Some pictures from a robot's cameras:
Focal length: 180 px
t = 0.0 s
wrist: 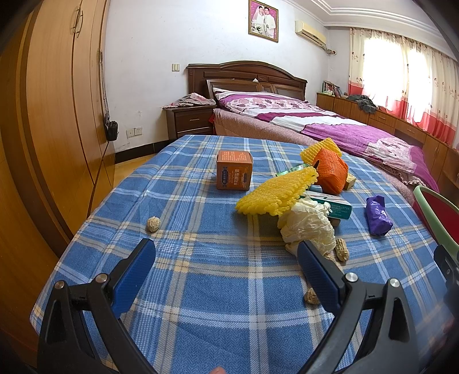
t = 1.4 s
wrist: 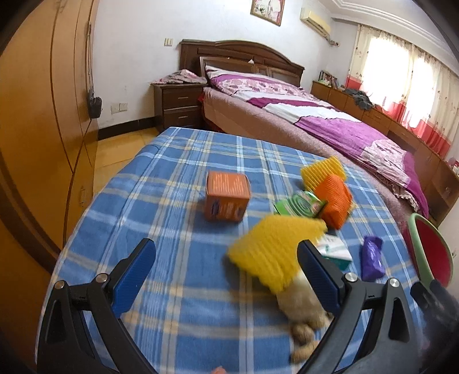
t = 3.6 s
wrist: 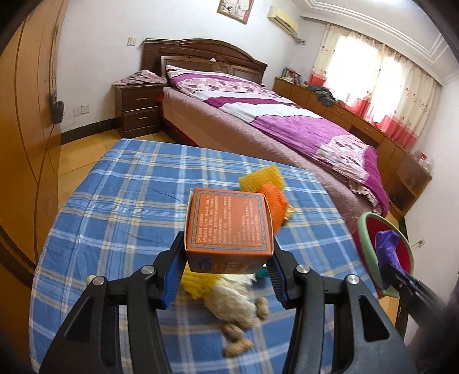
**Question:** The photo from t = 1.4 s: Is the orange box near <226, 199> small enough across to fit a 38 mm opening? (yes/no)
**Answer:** no

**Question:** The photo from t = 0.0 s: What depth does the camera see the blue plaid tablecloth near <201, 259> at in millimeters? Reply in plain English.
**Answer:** Roughly 156 mm from the viewpoint.

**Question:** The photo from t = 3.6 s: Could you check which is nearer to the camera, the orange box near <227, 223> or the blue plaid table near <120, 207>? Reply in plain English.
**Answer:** It looks like the orange box is nearer.

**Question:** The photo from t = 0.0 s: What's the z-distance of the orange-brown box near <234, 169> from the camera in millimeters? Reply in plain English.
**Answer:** Somewhere near 239 mm.

